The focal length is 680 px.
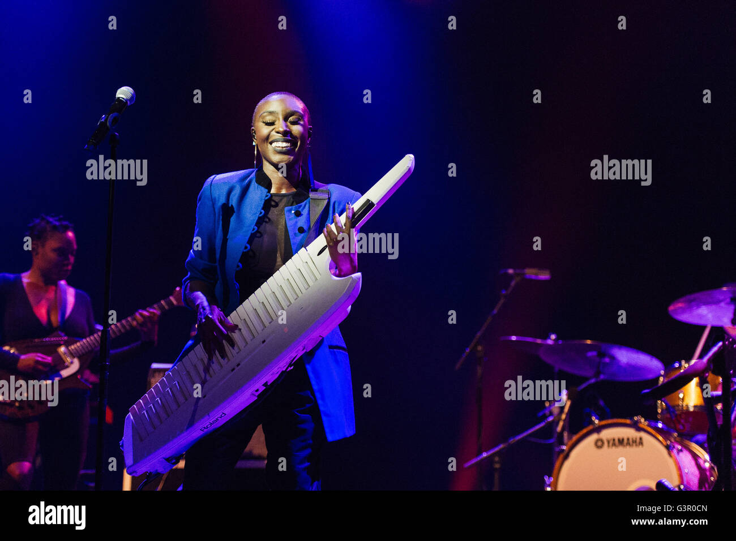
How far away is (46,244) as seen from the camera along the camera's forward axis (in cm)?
477

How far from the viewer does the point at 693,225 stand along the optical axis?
5270 mm

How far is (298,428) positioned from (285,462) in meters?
0.14

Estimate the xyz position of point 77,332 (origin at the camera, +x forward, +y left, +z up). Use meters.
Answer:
(4.78, 2.05, -0.44)

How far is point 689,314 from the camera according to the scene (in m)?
4.02

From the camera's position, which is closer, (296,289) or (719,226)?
(296,289)

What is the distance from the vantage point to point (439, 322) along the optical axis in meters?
5.24

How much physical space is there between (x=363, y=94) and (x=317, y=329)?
8.95 feet

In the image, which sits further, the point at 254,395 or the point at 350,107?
the point at 350,107

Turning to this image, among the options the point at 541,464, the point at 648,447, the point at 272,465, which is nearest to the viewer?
the point at 272,465

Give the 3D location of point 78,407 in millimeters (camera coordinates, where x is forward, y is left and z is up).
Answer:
(4617, 1965, -934)

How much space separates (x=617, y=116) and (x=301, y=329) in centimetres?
356

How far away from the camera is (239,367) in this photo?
2664 mm

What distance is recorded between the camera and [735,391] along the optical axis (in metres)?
3.73

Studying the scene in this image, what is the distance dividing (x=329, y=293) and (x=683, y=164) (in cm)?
376

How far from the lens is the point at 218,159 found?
498 centimetres

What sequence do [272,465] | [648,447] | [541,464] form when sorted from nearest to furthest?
[272,465]
[648,447]
[541,464]

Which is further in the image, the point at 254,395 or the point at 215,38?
the point at 215,38

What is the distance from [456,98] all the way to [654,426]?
2667 millimetres

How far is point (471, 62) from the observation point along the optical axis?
196 inches

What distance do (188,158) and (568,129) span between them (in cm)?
285

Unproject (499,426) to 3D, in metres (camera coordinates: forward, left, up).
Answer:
(5.46, -1.05, -1.26)

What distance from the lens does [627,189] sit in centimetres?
529
